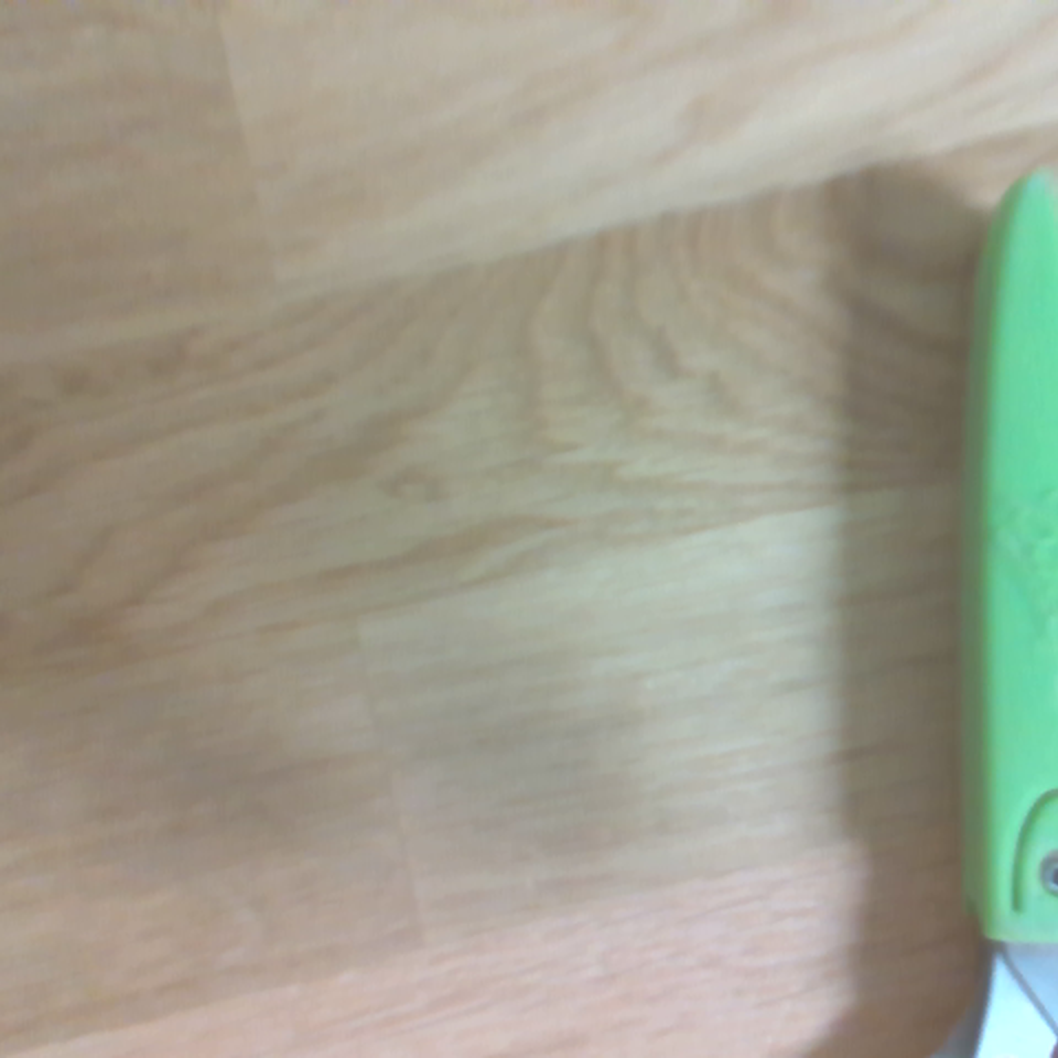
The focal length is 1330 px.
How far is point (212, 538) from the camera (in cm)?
20.4
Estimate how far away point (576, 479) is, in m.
0.205
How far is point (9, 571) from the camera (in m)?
0.204
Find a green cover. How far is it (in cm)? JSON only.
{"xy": [1045, 618], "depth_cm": 18.2}
